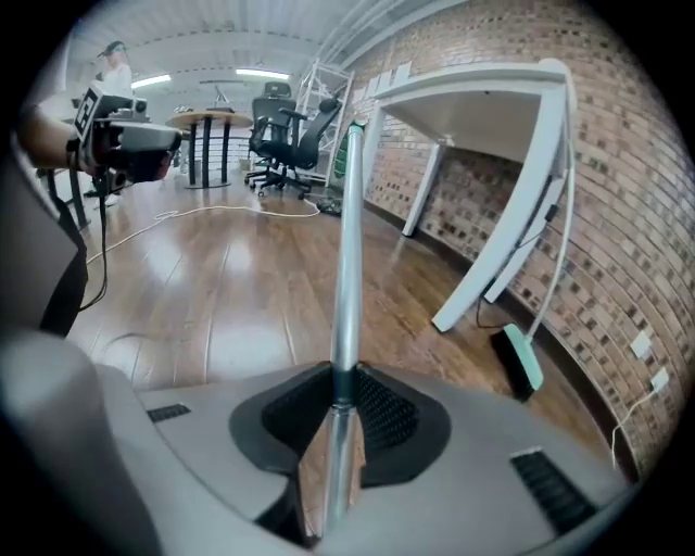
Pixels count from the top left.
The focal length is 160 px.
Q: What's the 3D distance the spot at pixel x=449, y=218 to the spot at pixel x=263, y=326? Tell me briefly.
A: approx 110.2 centimeters
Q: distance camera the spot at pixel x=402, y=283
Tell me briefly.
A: Maybe 60.6 centimeters.
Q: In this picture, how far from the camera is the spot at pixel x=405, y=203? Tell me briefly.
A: 118.3 centimeters or so.
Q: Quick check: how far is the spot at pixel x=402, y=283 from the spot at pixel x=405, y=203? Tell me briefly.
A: Just about 87.1 centimeters.
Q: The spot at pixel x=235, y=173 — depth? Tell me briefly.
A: Roughly 250.4 centimeters from the viewpoint.
